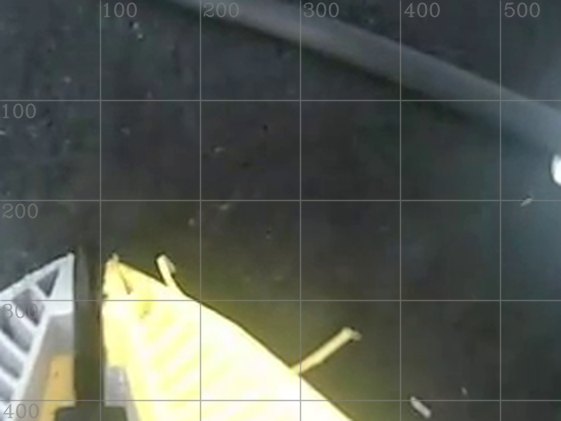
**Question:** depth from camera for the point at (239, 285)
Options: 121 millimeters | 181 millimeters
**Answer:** 121 millimeters

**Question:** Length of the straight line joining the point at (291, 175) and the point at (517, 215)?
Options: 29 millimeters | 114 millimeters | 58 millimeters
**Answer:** 29 millimeters

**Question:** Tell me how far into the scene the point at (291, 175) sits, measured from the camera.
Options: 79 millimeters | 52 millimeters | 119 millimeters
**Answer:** 119 millimeters

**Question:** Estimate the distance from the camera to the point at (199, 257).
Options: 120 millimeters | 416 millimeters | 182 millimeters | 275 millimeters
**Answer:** 120 millimeters

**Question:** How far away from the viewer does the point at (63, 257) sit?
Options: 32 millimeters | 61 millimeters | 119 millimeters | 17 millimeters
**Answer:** 119 millimeters

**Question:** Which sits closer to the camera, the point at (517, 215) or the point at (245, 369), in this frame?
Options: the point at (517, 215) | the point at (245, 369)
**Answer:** the point at (245, 369)

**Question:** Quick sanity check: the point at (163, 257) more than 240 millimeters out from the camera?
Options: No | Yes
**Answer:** No

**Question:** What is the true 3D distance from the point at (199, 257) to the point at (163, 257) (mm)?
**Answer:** 5 millimeters

